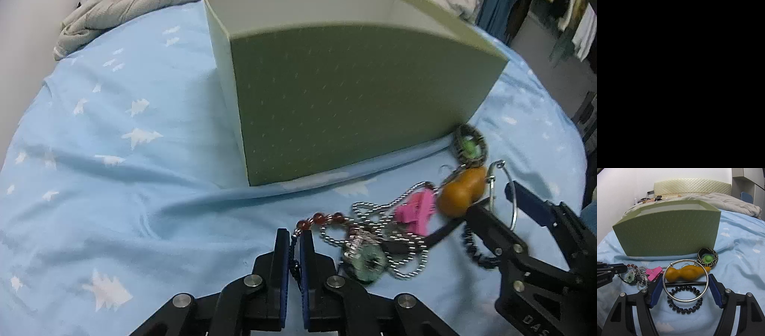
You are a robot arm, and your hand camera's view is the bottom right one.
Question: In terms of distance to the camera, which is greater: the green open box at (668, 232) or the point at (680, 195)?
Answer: Farther: the point at (680, 195)

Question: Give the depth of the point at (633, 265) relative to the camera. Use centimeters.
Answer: It's about 17.0 cm away.

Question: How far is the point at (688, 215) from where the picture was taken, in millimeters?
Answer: I'd estimate 133 mm.

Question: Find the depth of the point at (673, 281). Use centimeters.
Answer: Roughly 13.3 cm from the viewpoint.

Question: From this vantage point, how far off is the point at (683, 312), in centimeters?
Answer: Roughly 9.2 cm.

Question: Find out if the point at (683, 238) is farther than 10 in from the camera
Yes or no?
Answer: no

